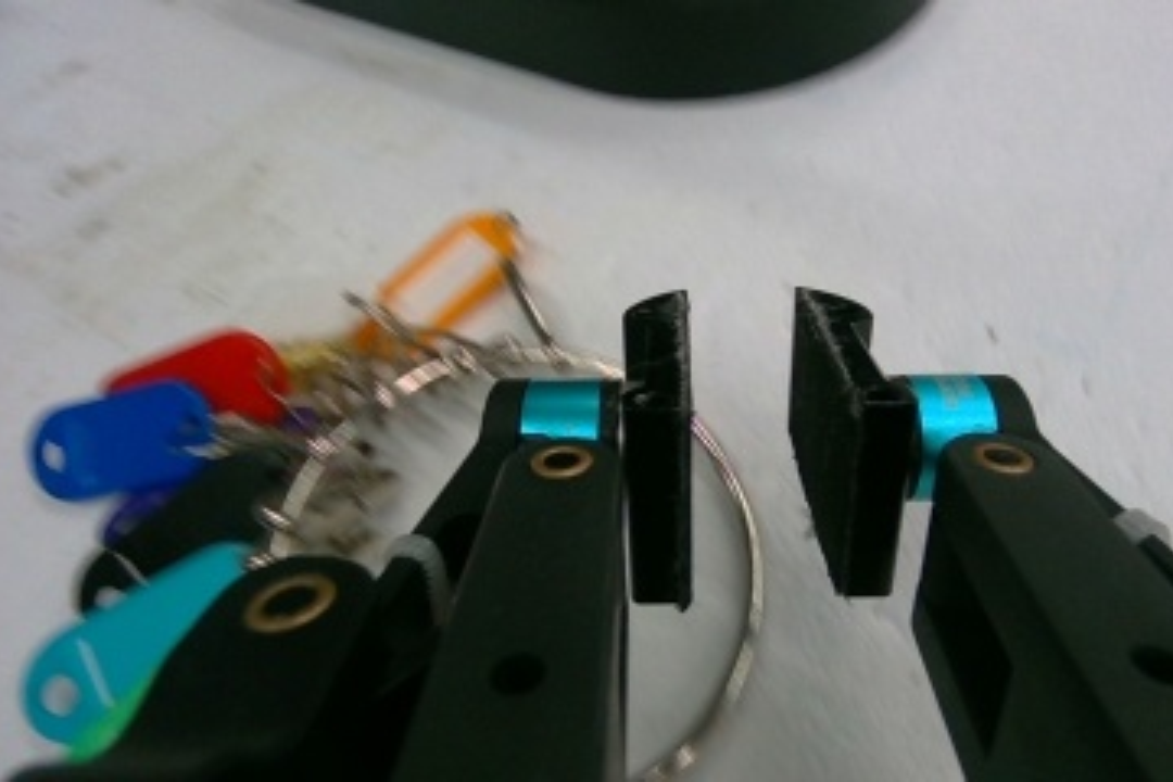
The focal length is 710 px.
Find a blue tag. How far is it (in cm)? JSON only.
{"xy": [115, 441], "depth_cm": 14.3}
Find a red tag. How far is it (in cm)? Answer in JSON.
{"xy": [229, 366], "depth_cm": 15.3}
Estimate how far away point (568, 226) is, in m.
0.19
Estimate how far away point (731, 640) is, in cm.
12.5
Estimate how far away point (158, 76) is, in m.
0.26
